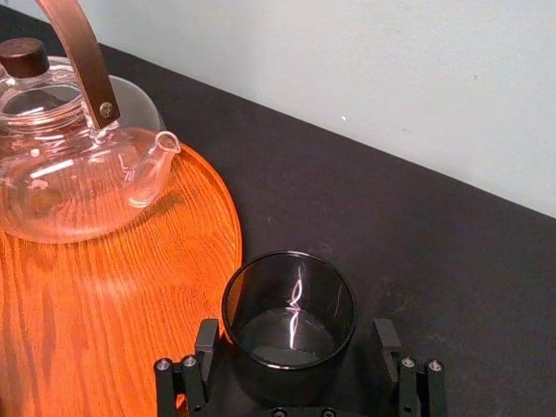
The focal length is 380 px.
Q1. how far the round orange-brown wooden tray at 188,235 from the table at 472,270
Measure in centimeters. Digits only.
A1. 21.2

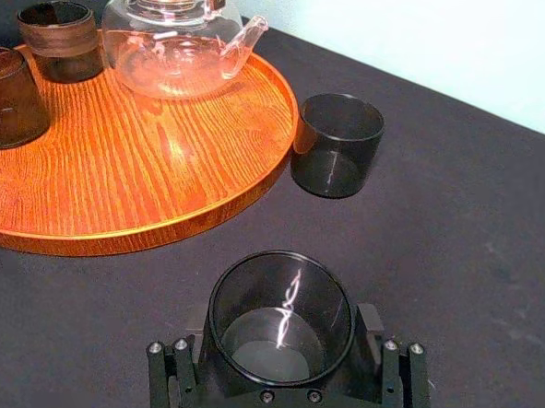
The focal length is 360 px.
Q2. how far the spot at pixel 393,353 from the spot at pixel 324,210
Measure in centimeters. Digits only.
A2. 14.8

